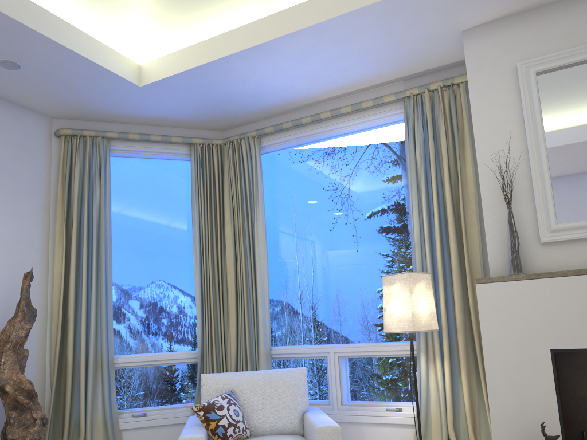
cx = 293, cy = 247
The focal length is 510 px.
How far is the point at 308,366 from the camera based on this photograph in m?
3.42

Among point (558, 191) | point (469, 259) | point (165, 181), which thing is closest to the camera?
point (558, 191)

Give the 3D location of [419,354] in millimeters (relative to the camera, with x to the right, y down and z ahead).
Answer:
(744, 634, 2989)

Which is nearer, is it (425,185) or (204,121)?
(425,185)

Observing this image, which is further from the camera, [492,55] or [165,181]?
[165,181]

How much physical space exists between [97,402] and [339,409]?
1.59 metres

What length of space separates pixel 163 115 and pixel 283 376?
2.03m

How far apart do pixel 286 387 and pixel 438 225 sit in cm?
131

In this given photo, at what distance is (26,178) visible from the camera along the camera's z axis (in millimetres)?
3352

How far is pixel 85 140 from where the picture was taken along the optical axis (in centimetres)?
360

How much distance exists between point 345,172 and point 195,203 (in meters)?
1.14

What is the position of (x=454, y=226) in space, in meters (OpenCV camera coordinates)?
(0.94, -0.12, 2.97)

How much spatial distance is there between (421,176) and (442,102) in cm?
47

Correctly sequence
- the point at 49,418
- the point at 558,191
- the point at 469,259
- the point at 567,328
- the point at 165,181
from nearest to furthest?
the point at 567,328 → the point at 558,191 → the point at 469,259 → the point at 49,418 → the point at 165,181

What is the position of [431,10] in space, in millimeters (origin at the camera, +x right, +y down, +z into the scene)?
(706, -1208, 2589)

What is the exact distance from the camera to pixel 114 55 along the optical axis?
3.05 meters

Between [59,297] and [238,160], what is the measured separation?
156cm

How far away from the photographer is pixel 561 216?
2.44 metres

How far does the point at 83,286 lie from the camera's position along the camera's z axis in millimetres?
3382

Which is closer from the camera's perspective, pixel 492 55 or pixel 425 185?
pixel 492 55

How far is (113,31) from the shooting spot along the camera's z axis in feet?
10.1

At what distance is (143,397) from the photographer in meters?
3.48

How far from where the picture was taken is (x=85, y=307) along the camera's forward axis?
3.36 m
